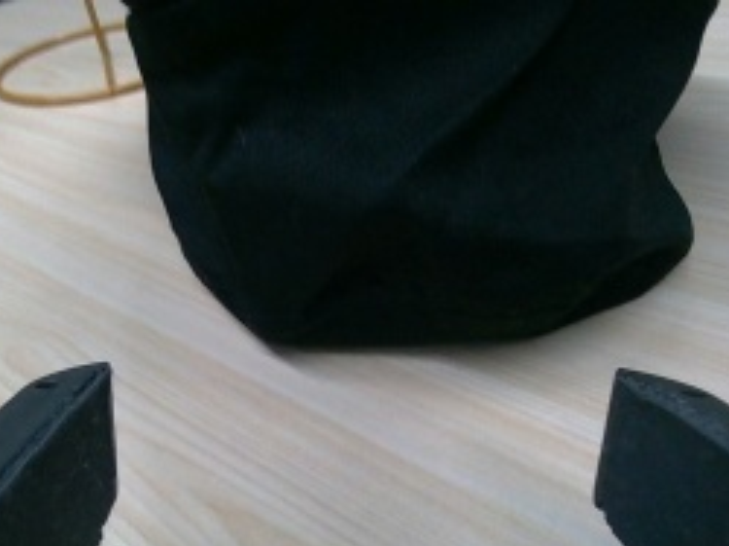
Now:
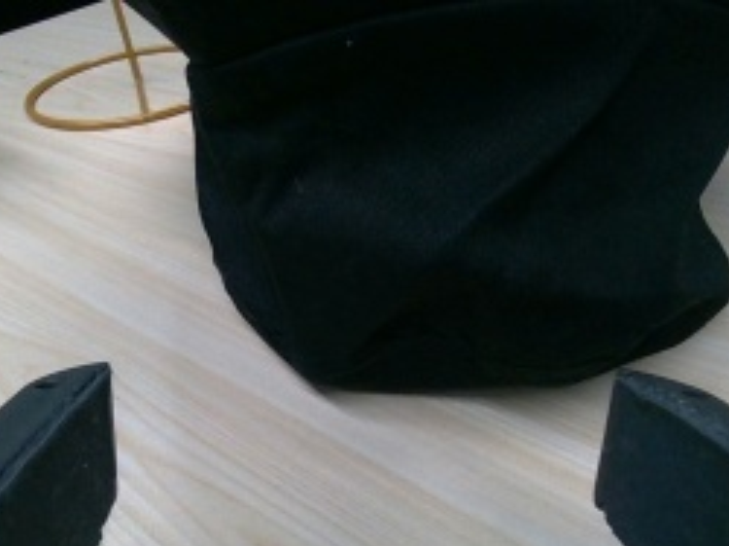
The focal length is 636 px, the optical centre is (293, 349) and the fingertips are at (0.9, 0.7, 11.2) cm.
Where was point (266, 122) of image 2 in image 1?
[206, 72]
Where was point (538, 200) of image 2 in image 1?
[481, 143]
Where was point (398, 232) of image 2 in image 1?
[340, 179]
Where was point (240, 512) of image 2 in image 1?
[192, 472]
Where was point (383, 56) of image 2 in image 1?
out of view
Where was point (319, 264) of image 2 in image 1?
[265, 217]
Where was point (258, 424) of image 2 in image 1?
[213, 386]
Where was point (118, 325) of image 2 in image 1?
[77, 295]
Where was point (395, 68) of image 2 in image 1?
[331, 9]
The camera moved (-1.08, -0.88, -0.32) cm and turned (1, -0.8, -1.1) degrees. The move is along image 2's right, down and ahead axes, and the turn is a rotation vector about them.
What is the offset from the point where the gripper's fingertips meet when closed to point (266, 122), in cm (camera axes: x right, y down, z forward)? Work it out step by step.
Match in image 1: (206, 72)
Lens distortion: small
Corrected for the turn = (206, 72) rotated by (-1, 0.8, 1.1) degrees = (221, 84)
Shift in x = 221 - 266 = -45 px
Pixels from centre = 221 - 293 = -72 px
Depth = (focal length * move right - pixels from centre * move ahead) / shift = (636 * (-1.08) - (-72) * (-0.32)) / (-45) = (-686.88 - 23.04) / (-45) = -709.92 / (-45) = 15.8 cm
Right of the camera = (x - centre x) * depth / focal length = (266 - 293) * 15.8 / 636 = -0.7 cm
Down from the camera = (y - centre y) * depth / focal length = (122 - 349) * 15.8 / 636 = -5.6 cm
From the fingertips = (right, down, depth) - fingertips = (-0.7, -5.6, 15.8) - (0.9, 0.7, 11.2) = (-1.6, -6.3, 4.6) cm
If I closed now, would that point be between the fingertips? no
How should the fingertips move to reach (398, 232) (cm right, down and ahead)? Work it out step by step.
Match in image 1: (340, 179)
Lens distortion: small
Corrected for the turn = (340, 179) rotated by (-1, 0.8, 1.1) degrees = (352, 192)
Shift in x = 352 - 398 = -46 px
Pixels from centre = 352 - 293 = 59 px
Depth = (focal length * move right - pixels from centre * move ahead) / shift = (636 * (-1.08) - 59 * (-0.32)) / (-46) = (-686.88 - (-18.88)) / (-46) = -668 / (-46) = 14.5 cm
Right of the camera = (x - centre x) * depth / focal length = (398 - 293) * 14.5 / 636 = 2.4 cm
Down from the camera = (y - centre y) * depth / focal length = (232 - 349) * 14.5 / 636 = -2.7 cm
From the fingertips = (right, down, depth) - fingertips = (2.4, -2.7, 14.5) - (0.9, 0.7, 11.2) = (1.5, -3.4, 3.3) cm
If I closed now, would that point be between the fingertips? no
